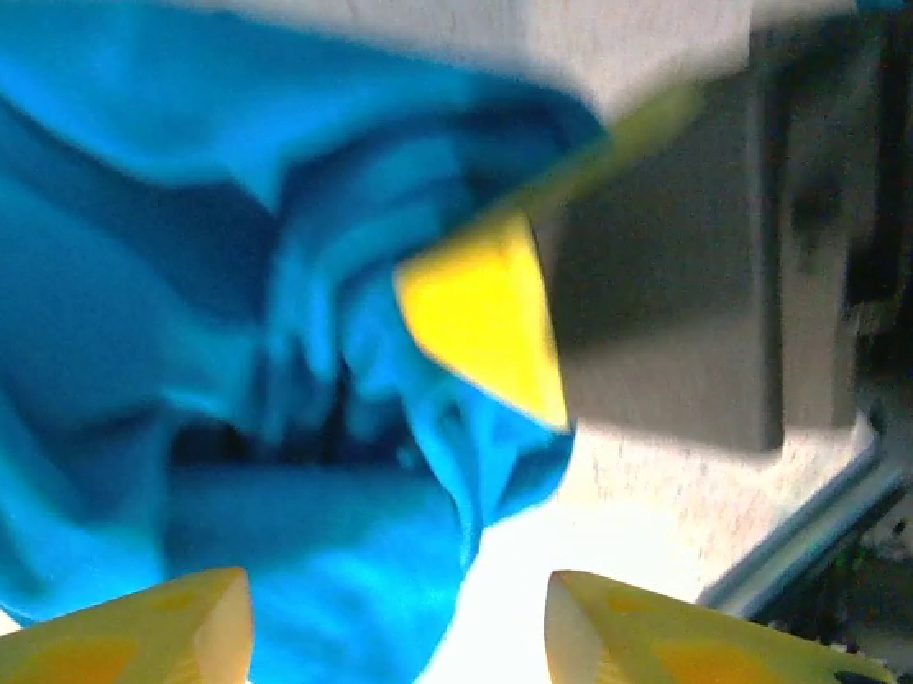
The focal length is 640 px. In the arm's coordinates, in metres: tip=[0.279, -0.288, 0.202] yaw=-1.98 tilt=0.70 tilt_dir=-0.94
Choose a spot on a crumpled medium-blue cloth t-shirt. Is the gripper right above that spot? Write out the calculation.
Crumpled medium-blue cloth t-shirt: pixel (76, 305)
Spot straight below the gripper: (297, 546)
Offset right in the picture: about -0.049 m
Offset up in the picture: about 0.054 m
Picture right, in the arm's axes = (cos(yaw), sin(yaw)) = (cos(-1.98), sin(-1.98)) = (-0.398, -0.917)
Picture up, in the arm's axes = (-sin(yaw), cos(yaw)) = (0.917, -0.398)
Move = offset right * picture right + offset up * picture up = -0.049 * (-0.398, -0.917) + 0.054 * (0.917, -0.398) = (0.069, 0.023) m
Target = tip + move = (0.279, -0.288) + (0.069, 0.023) = (0.348, -0.265) m
Length of the move = sqrt(0.069^2 + 0.023^2) = 0.073 m
Lined up (within 0.02 m)? 0.073 >= 0.02, so no
